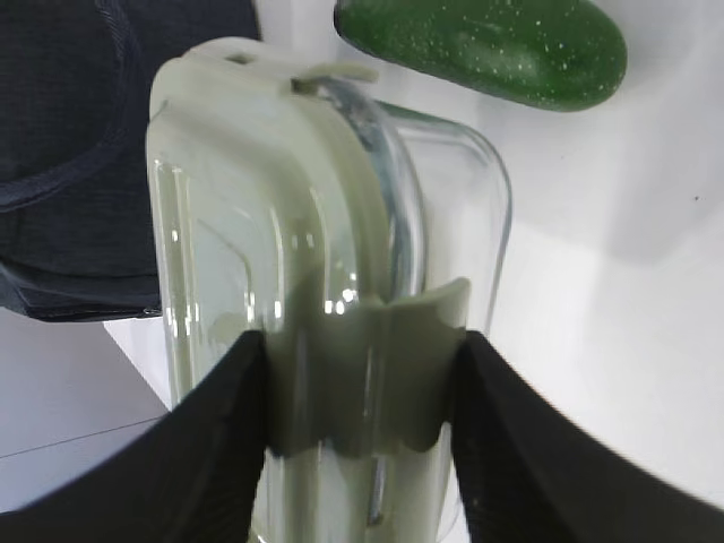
What distance is the lunch box at pixel x=304, y=249 from the camera at?

3.6 in

So is the spot at x=627, y=370 further from the camera than 5 in, would you say?

yes

Check: the spot at x=203, y=341 nearer than 3.6 in to camera?

no

Kindly provide the distance between the spot at x=97, y=319 and the lunch box at pixel x=304, y=249.

13.8 in

How far away from the viewer does the spot at x=267, y=292 sit?

4.0 in

what depth is the spot at x=638, y=411 at

8.5 in

